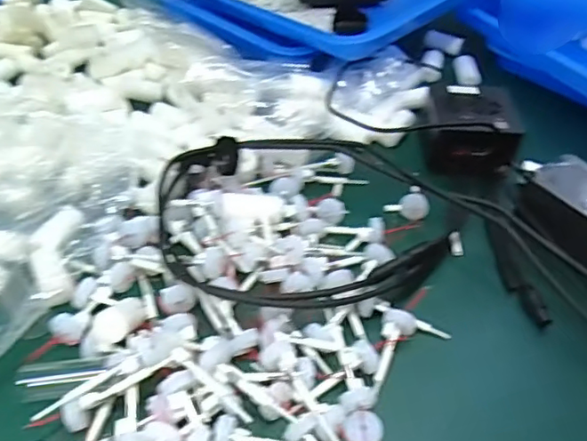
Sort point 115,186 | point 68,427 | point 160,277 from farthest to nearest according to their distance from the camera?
point 115,186 → point 160,277 → point 68,427

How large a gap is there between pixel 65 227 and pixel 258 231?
0.457ft

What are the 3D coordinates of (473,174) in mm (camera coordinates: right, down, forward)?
(158, -40, 499)

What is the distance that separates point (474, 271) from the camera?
431mm

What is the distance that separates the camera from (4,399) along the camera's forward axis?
33.2 cm

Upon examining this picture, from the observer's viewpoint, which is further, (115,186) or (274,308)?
(115,186)

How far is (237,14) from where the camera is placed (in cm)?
64.6

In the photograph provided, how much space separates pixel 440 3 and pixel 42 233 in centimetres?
46.4

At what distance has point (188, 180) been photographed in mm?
458

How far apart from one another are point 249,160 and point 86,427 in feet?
0.733

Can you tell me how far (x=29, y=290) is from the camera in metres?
0.376

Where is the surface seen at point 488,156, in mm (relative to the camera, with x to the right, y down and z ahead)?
(168, -55, 491)

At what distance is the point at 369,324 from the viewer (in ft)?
1.253

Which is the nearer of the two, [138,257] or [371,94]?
[138,257]

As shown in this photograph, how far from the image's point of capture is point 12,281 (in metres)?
0.378

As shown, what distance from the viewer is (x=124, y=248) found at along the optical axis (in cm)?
41.2

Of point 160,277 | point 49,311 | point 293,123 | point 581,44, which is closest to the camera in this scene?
point 49,311

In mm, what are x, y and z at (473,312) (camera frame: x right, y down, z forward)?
(130, 66, 410)

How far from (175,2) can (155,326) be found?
1.493 feet

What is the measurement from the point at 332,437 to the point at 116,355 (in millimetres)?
137

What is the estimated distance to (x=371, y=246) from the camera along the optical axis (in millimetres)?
416

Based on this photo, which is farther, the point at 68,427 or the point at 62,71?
the point at 62,71

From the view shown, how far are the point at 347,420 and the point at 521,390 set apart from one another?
13.9 cm
